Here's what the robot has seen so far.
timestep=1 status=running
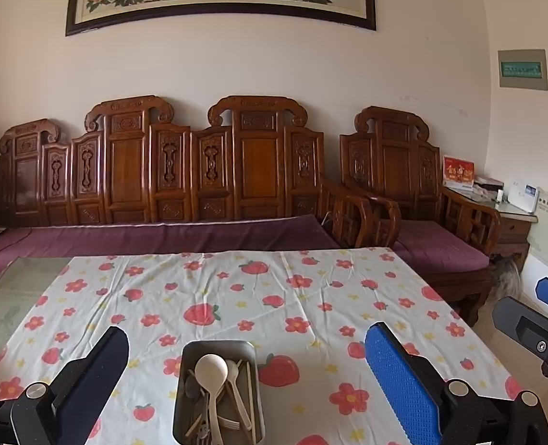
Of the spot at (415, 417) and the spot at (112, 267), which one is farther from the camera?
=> the spot at (112, 267)
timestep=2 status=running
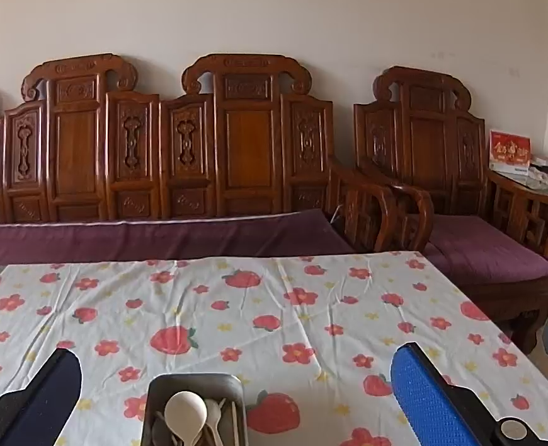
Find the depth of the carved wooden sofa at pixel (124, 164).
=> 56.9 in
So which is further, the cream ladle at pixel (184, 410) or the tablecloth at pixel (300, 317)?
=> the tablecloth
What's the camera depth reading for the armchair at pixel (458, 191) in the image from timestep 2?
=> 65.8 in
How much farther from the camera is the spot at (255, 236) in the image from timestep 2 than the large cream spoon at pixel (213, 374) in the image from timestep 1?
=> 35.8 in
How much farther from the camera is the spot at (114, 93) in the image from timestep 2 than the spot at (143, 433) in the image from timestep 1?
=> 42.4 in
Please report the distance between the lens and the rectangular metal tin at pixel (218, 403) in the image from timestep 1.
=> 15.6 in
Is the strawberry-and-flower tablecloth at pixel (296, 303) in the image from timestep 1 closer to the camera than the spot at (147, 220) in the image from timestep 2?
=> yes
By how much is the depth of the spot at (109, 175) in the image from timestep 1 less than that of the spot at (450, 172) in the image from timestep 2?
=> 10.4 in
